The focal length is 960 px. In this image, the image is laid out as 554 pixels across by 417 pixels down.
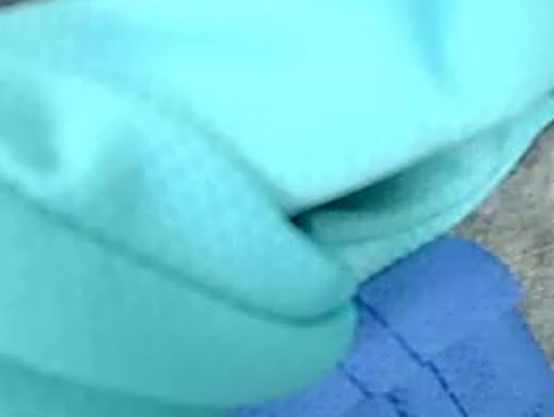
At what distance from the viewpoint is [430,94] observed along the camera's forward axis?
7.5 cm

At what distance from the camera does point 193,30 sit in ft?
0.233

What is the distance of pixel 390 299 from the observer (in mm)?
110

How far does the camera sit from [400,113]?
7.5 cm

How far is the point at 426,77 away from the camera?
0.075 metres

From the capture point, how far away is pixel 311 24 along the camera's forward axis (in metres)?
0.072

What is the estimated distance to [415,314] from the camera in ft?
0.362

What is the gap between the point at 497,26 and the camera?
75mm
